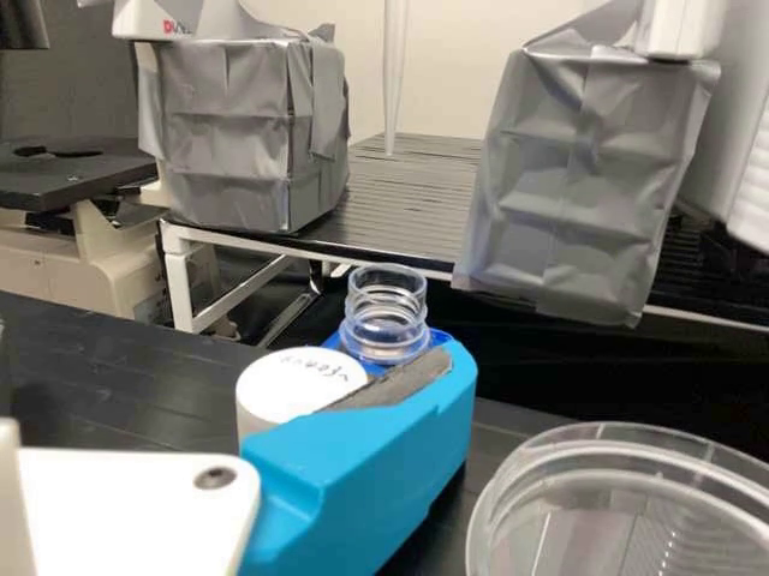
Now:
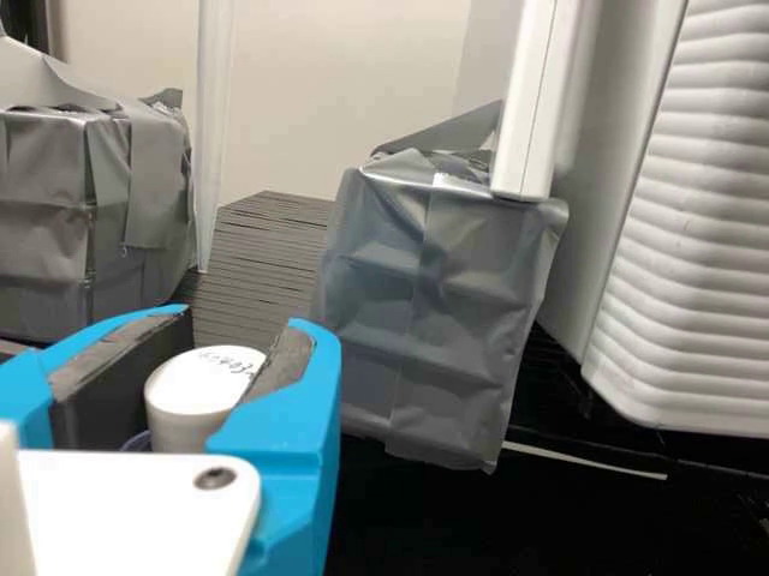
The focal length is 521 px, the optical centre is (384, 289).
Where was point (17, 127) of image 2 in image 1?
[234, 52]
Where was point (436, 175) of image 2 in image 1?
[594, 48]
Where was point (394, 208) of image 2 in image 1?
[555, 81]
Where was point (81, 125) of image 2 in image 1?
[284, 46]
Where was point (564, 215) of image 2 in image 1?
[716, 72]
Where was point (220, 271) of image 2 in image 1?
[365, 190]
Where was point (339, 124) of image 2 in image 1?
[451, 62]
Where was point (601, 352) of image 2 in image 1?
[748, 202]
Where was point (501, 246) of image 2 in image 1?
[654, 107]
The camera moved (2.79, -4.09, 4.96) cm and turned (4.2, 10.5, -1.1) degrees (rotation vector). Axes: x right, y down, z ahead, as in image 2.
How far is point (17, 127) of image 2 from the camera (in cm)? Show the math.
In image 1: (234, 52)
Lens distortion: small
With the camera's turn undone = (234, 52) rotated by (-4.2, -10.5, 1.1) degrees = (135, 78)
Disparity in x = 135 - 17 = 118 px
Pixels from centre = 135 - 384 = -249 px
Depth = (focal length · move right - pixels from centre · move ahead) / disparity = (521 · 2.79 - (-249) · 4.96) / 118 = (1453.59 - (-1235.04)) / 118 = 2688.63 / 118 = 22.8 cm
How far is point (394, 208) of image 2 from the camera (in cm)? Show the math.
In image 1: (555, 81)
Lens distortion: small
With the camera's turn undone = (555, 81) rotated by (-4.2, -10.5, 1.1) degrees = (455, 134)
Disparity in y = 134 - 208 = -74 px
Pixels from centre = 134 - 289 = -155 px
Depth = (focal length · move down - pixels from centre · move ahead) / disparity = (521 · (-4.09) - (-155) · 4.96) / (-74) = (-2130.89 - (-768.8)) / (-74) = -1362.09 / (-74) = 18.4 cm
